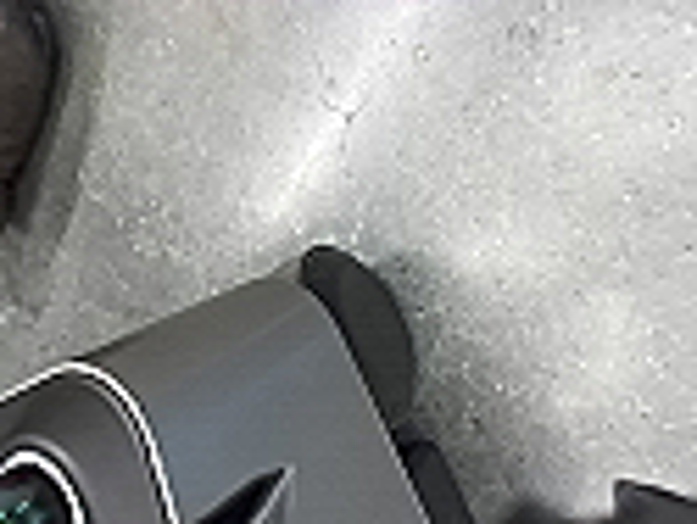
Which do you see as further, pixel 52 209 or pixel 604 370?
pixel 52 209

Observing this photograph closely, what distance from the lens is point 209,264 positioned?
1.709 ft

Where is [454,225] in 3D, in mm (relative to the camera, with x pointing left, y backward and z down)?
(-85, -399, -29)

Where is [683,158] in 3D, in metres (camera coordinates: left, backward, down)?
(-0.225, -0.323, -0.070)

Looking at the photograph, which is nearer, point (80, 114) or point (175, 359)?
point (175, 359)

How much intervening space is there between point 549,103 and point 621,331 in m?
0.174

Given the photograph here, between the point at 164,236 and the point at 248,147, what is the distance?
0.141 meters

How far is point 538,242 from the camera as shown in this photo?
37.0cm

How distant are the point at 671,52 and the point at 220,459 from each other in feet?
1.197

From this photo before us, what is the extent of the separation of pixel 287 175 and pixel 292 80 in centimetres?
8.5

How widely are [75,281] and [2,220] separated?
0.115m

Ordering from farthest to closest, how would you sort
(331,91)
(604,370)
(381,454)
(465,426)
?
(331,91), (465,426), (604,370), (381,454)

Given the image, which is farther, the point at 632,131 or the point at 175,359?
the point at 632,131

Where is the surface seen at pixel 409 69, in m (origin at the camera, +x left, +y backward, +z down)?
(-0.050, -0.408, -0.157)

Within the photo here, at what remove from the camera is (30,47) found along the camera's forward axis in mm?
552

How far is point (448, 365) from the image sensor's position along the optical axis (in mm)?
409

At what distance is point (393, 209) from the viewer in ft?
1.389

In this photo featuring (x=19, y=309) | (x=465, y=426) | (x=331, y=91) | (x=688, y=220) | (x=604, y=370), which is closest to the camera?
(x=688, y=220)

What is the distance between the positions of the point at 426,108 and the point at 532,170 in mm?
99

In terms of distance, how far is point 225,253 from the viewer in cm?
51.0

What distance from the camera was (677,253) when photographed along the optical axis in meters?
0.328

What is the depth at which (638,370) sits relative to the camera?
34.3cm

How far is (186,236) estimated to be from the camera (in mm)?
532
